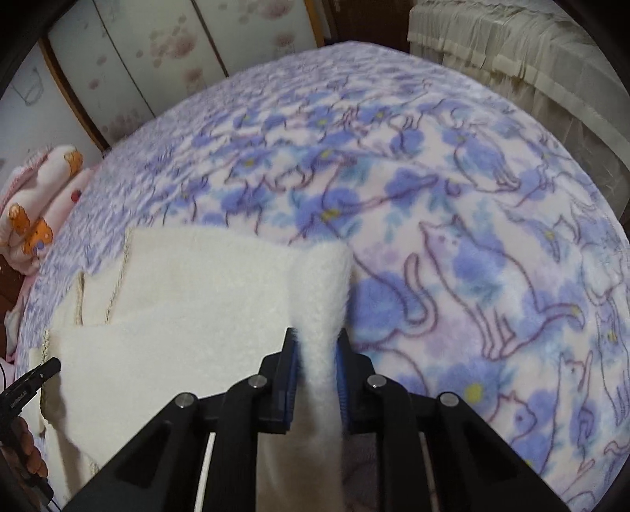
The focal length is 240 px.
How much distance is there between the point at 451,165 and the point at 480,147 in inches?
2.23

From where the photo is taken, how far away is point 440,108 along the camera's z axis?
0.239 metres

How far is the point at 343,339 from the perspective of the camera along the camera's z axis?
0.370 feet

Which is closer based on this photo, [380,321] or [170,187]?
[380,321]

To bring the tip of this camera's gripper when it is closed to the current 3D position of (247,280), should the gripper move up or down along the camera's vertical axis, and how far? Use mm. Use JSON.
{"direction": "up", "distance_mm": 30}

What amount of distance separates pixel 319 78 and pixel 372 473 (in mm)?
637

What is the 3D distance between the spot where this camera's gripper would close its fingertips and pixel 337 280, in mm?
34

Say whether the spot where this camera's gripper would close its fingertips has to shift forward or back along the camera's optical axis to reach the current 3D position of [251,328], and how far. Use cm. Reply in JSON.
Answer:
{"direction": "forward", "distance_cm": 2.1}

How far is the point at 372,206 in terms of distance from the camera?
181 millimetres

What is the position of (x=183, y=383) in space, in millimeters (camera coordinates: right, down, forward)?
(-95, 80, 141)

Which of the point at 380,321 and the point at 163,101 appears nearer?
the point at 380,321

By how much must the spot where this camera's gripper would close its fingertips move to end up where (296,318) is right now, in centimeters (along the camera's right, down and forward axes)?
(-1.2, -1.0, 0.3)

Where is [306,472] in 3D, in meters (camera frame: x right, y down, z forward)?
(-0.005, 0.109, 0.098)

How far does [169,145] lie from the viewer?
1.475 feet

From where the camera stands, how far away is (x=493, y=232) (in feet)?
0.459

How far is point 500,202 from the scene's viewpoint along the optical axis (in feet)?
0.505

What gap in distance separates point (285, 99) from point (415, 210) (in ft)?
1.238

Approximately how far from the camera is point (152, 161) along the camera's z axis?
417 millimetres

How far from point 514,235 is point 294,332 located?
6.72 inches

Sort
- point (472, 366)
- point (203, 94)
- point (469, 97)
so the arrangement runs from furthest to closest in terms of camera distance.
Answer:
point (203, 94), point (469, 97), point (472, 366)

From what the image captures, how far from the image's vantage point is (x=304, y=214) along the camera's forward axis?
0.660 ft

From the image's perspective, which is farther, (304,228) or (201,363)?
(304,228)

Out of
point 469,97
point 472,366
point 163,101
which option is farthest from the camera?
point 163,101

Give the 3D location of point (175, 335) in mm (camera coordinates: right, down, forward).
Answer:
(-111, 50, 163)

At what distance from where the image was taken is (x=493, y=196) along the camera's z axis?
0.160 meters

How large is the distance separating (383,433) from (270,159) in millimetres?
265

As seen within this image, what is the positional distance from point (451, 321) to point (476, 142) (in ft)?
0.678
